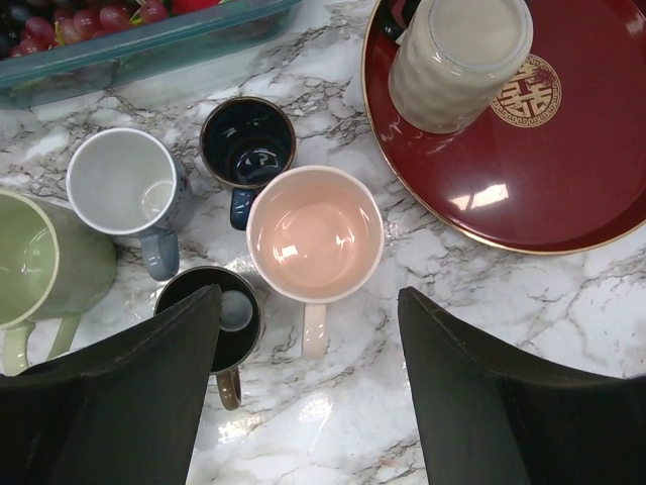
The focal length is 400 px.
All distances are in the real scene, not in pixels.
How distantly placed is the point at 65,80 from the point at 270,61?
0.164m

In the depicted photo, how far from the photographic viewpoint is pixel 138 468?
0.086 meters

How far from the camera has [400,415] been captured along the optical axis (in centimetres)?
32.9

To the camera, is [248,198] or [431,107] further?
[431,107]

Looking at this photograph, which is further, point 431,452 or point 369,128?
point 369,128

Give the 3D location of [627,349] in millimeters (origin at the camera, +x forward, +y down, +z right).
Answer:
(342, 89, 264)

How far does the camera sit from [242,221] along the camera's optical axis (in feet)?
0.882

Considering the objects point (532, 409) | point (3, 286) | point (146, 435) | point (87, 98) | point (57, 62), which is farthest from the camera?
point (87, 98)

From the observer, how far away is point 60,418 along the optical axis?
61 millimetres

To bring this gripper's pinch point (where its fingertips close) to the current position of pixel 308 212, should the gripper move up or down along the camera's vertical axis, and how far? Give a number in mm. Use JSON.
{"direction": "up", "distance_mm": 48}

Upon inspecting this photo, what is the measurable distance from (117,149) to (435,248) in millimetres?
255

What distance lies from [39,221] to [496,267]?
1.223 ft

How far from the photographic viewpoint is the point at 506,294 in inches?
13.45

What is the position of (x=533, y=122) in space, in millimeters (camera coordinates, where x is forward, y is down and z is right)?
(351, -112, 186)

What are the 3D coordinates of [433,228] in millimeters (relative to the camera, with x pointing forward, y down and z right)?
(343, -16, 94)

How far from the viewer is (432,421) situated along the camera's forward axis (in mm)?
106

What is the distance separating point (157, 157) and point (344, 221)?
154mm

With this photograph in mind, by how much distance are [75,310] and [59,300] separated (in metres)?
0.043

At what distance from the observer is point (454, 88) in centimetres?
28.1

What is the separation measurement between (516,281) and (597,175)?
0.121 metres

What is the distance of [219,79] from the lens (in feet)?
1.134

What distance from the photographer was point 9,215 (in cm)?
27.3

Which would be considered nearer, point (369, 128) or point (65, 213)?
point (65, 213)

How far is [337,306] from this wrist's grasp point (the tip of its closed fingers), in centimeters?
18.8

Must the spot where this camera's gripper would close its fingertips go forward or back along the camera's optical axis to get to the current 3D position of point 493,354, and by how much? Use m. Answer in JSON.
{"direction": "back", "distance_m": 0.066}

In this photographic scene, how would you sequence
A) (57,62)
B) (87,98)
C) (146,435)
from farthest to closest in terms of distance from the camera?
1. (87,98)
2. (57,62)
3. (146,435)

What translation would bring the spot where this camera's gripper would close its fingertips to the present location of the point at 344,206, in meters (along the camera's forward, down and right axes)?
(0.157, -0.050, 0.021)
